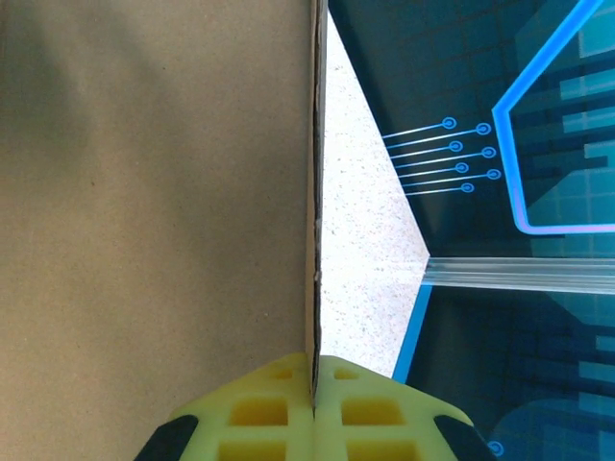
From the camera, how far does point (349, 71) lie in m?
0.460

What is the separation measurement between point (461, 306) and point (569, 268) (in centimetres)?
16.8

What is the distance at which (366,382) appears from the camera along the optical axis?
7.5 cm

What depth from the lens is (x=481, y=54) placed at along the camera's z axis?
0.419 m

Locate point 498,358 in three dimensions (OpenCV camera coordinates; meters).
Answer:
(0.276, 0.181, 0.543)

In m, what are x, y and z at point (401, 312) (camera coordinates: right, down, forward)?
(0.137, 0.116, 0.557)

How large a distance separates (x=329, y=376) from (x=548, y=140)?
1.638 feet

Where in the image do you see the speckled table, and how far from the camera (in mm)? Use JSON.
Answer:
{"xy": [356, 259], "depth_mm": 460}

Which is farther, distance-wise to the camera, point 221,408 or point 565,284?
point 565,284

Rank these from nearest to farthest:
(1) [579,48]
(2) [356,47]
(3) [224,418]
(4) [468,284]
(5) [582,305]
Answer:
(3) [224,418] < (1) [579,48] < (2) [356,47] < (5) [582,305] < (4) [468,284]

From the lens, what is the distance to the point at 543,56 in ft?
1.304

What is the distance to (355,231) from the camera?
46.0cm

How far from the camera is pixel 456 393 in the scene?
0.536 meters

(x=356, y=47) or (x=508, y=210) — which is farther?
(x=508, y=210)

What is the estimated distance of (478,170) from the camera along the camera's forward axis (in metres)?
0.527

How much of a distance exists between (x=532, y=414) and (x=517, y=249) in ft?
0.802

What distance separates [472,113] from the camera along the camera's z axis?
0.472m

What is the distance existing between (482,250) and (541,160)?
0.194 meters
